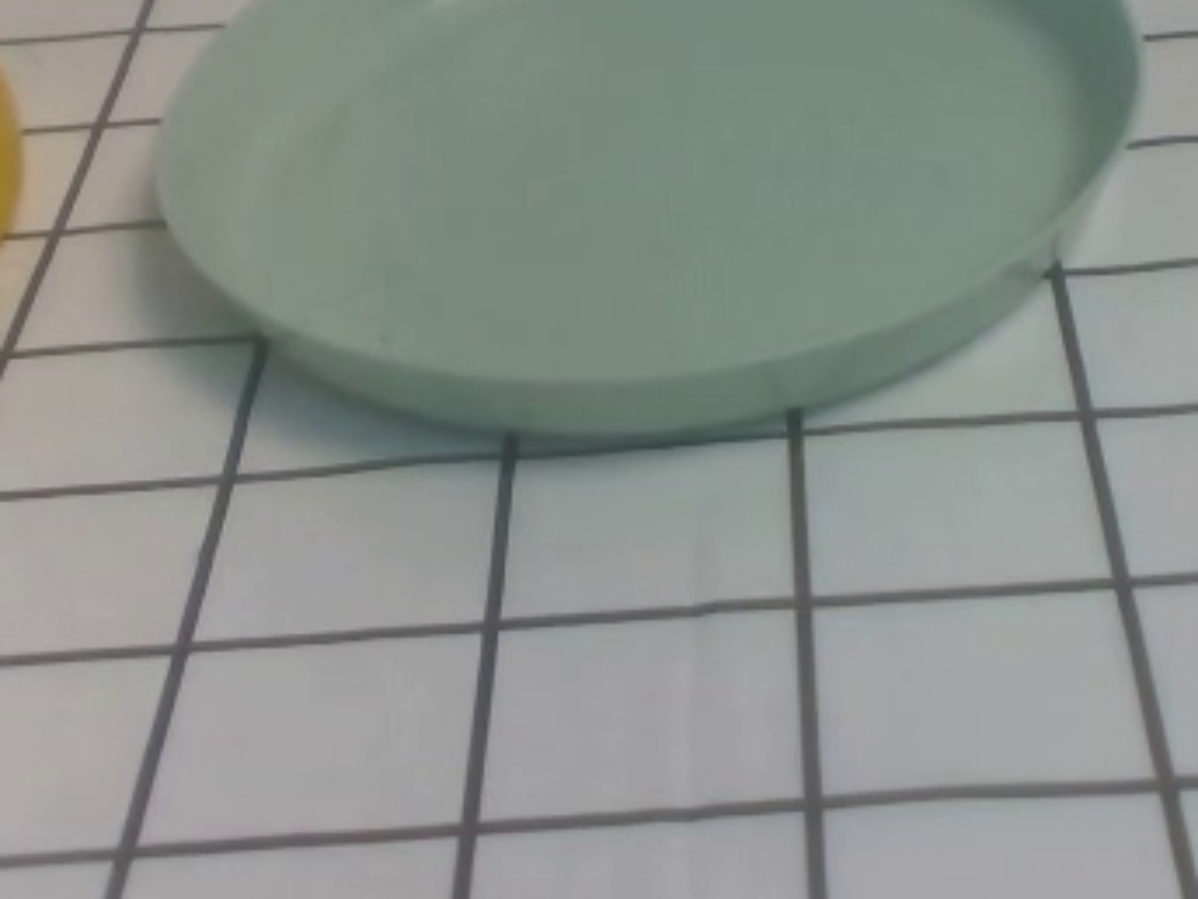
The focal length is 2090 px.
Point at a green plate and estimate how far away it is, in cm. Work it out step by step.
Location: (659, 144)
Edge pixels: (168, 218), (1136, 80)
Apparent span = √((1136 - 168)² + (218 - 80)²) = 978 px
Physical span ≈ 18.4 cm
Distance = focal length · physical span / apparent span = 2090 · 18.4 / 978 = 39.3 cm
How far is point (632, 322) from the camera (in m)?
0.37
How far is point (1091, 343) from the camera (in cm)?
36.3
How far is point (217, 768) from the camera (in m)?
0.30
